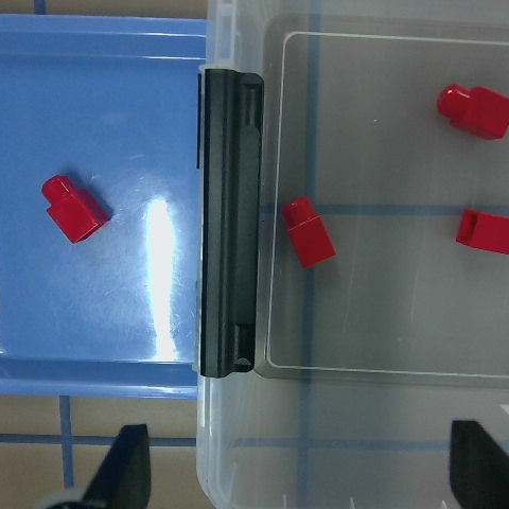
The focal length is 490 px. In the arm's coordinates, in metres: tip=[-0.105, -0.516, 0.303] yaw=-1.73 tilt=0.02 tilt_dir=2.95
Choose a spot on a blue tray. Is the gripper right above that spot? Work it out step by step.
Blue tray: at (39, 98)
Going straight down, the gripper lands at: (274, 274)
Error right in the image ≈ -0.207 m
Error up in the image ≈ 0.163 m
Image right, in the arm's axes = (cos(yaw), sin(yaw)) = (cos(-1.73), sin(-1.73)) = (-0.159, -0.987)
Image up, in the arm's axes = (-sin(yaw), cos(yaw)) = (0.987, -0.159)
Move = error right * image right + error up * image up = -0.207 * (-0.159, -0.987) + 0.163 * (0.987, -0.159) = (0.194, 0.178) m
Target = tip + move = (-0.105, -0.516) + (0.194, 0.178) = (0.089, -0.338) m
Distance to move = sqrt(0.194^2 + 0.178^2) = 0.263 m
Lined up (within 0.02 m)? 0.263 >= 0.02, so no
